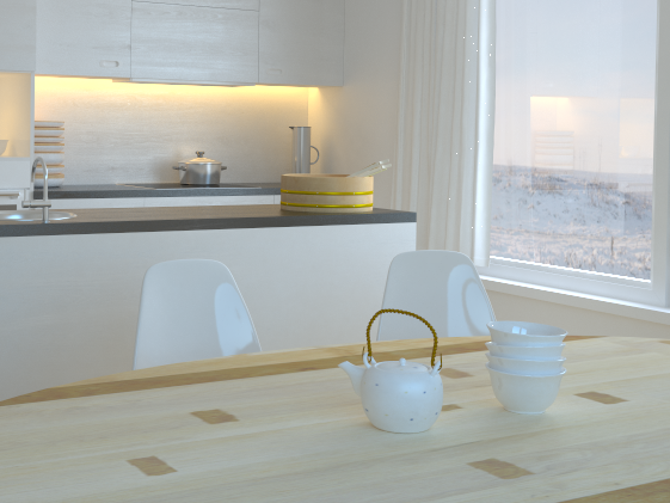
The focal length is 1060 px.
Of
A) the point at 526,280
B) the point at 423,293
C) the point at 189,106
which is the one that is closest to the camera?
the point at 423,293

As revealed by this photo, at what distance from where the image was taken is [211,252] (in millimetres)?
3746

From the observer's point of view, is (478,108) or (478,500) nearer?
(478,500)

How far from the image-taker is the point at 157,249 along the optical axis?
143 inches

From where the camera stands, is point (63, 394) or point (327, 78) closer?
point (63, 394)

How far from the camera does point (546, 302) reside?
16.8 feet

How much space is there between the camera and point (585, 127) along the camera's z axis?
4984mm

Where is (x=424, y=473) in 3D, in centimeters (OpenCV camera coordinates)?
(14, 34, 170)

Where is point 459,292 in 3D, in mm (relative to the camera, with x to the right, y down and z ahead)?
(379, 122, 3326)

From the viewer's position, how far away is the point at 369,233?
4130 mm

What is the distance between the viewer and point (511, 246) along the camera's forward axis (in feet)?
17.8

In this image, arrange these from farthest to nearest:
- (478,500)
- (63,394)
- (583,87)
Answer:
(583,87) → (63,394) → (478,500)

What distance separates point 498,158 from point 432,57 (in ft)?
2.08

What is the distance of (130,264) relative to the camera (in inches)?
141

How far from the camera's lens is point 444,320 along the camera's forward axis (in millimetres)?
3307

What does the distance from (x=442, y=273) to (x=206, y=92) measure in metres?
3.34

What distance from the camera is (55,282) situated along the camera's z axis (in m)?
3.43

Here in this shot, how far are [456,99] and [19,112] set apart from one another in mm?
2241

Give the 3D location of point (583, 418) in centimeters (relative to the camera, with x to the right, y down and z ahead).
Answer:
(46, 31, 206)

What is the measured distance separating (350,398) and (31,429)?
0.64 metres

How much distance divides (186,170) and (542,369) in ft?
13.9

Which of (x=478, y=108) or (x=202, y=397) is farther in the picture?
(x=478, y=108)

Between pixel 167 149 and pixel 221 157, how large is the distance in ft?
1.21
